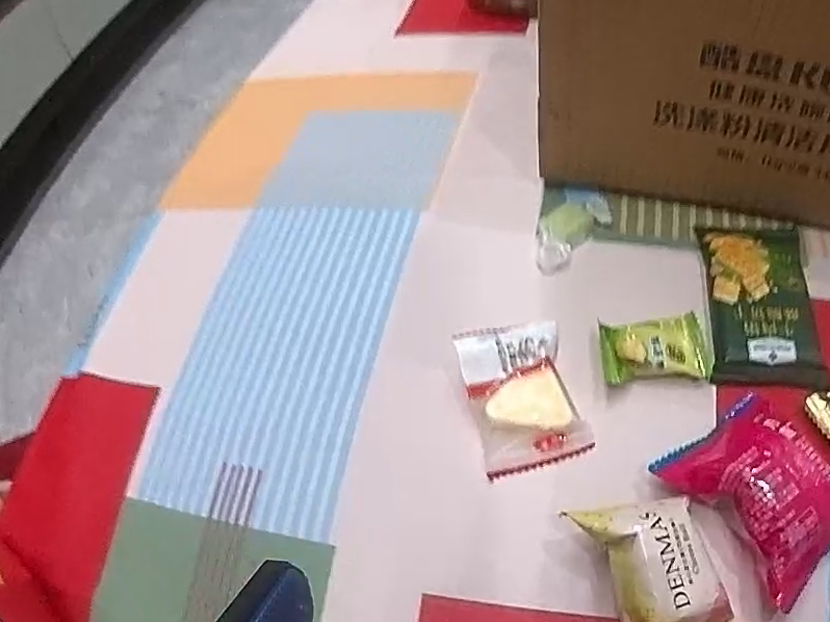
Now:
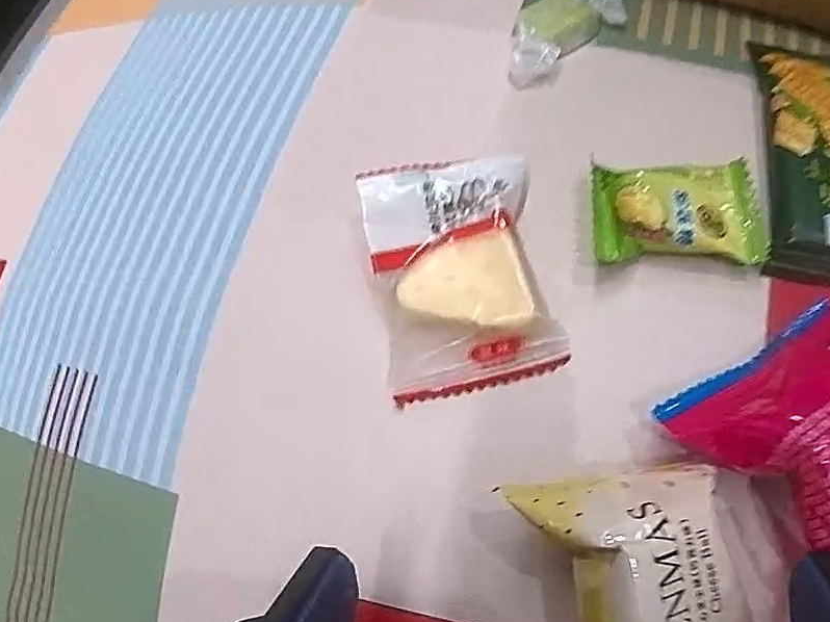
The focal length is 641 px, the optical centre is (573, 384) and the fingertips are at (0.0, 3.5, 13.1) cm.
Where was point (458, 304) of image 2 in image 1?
[525, 414]
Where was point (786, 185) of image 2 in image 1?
[722, 325]
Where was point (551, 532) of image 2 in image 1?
[594, 531]
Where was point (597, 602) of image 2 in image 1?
[625, 567]
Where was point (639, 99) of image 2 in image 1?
[624, 275]
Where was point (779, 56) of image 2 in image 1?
[715, 235]
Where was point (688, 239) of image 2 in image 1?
[661, 366]
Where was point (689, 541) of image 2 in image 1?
[675, 530]
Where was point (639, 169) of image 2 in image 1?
[628, 324]
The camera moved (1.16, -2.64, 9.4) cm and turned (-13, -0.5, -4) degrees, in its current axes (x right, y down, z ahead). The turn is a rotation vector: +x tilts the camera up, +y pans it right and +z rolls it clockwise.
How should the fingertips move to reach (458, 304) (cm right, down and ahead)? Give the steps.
Match in image 1: (525, 414)
Lens distortion: small
With the camera's turn undone = (525, 414) rotated by (13, 0.5, 4) degrees = (533, 264)
Parallax in x = 533 - 458 = 75 px
Pixels from centre = 533 - 573 = -40 px
Depth = (focal length · move right - pixels from centre · move ahead) / parallax = (641 · 1.16 - (-40) · 9.4) / 75 = (743.56 - (-376)) / 75 = 1119.56 / 75 = 14.9 cm
Right of the camera = (x - centre x) · depth / focal length = (458 - 573) · 14.9 / 641 = -2.7 cm
Down from the camera = (y - centre y) · depth / focal length = (304 - 384) · 14.9 / 641 = -1.9 cm
Offset = (right, down, depth) - fingertips = (-2.7, -1.9, 14.9) - (0.0, 3.5, 13.1) = (-2.7, -5.4, 1.8) cm
Between the fingers? no
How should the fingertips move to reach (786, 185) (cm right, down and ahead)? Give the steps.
Match in image 1: (722, 325)
Lens distortion: too large to triangulate
Depth ≈ 15.9 cm
Right of the camera ≈ 5.7 cm
Down from the camera ≈ -5.3 cm
Offset = (right, down, depth) - fingertips = (5.7, -5.3, 15.9) - (0.0, 3.5, 13.1) = (5.7, -8.8, 2.8) cm
Between the fingers? no
